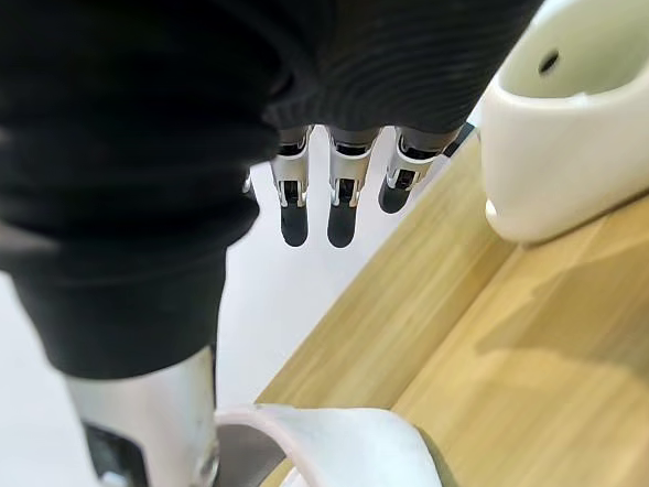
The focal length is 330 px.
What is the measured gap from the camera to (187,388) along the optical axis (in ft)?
0.194

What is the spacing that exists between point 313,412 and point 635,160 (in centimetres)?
12.8

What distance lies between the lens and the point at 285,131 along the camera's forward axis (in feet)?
0.323

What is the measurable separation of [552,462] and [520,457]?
0.035 feet

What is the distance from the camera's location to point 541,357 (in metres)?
0.097

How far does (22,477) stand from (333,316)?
1.046ft

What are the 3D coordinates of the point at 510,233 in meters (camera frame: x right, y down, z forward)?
(0.102, -0.006, 0.185)

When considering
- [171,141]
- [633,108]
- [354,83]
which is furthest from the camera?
[633,108]

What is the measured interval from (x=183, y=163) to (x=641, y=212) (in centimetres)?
12.8

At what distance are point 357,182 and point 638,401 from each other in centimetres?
10.3

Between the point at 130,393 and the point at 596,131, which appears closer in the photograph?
the point at 130,393

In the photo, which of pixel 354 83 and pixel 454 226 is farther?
pixel 454 226

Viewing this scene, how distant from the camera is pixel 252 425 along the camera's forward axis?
0.107 meters

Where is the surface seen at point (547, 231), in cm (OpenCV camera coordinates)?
(10.5, -0.5, 15.9)

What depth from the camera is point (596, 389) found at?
6.9 centimetres

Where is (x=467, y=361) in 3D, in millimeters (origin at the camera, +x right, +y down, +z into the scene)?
(65, 53, 150)

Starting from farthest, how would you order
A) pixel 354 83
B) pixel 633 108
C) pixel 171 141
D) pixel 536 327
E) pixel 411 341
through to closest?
pixel 411 341
pixel 536 327
pixel 633 108
pixel 354 83
pixel 171 141

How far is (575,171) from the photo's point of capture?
11.9 centimetres

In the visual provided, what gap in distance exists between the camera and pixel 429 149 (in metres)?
0.107

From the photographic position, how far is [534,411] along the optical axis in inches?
3.23

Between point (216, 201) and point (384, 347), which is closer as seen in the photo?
point (216, 201)

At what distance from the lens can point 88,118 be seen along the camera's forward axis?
0.126 feet

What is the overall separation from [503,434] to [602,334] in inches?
1.39
